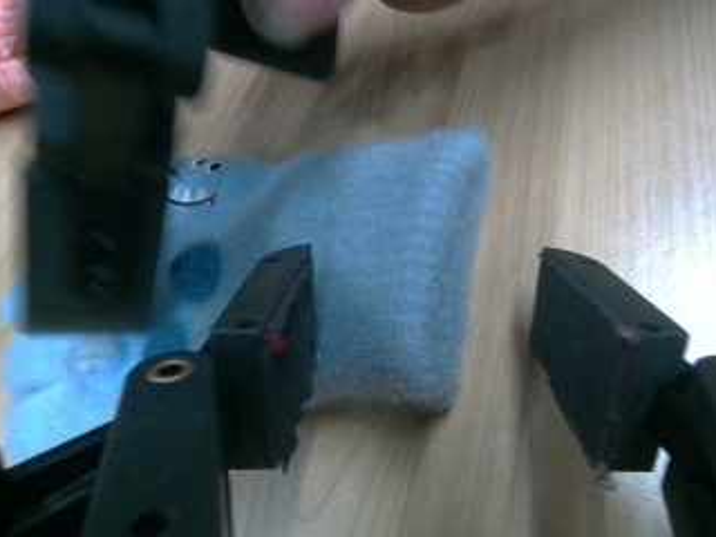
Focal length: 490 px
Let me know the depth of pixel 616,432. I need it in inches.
2.7 inches.
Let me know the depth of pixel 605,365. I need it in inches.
2.8 inches.
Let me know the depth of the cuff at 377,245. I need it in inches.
4.1 inches.
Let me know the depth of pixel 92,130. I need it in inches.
3.4 inches.
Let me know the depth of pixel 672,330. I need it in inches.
2.6 inches.
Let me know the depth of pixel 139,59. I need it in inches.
3.3 inches.
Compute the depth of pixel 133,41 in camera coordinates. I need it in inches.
3.2 inches.
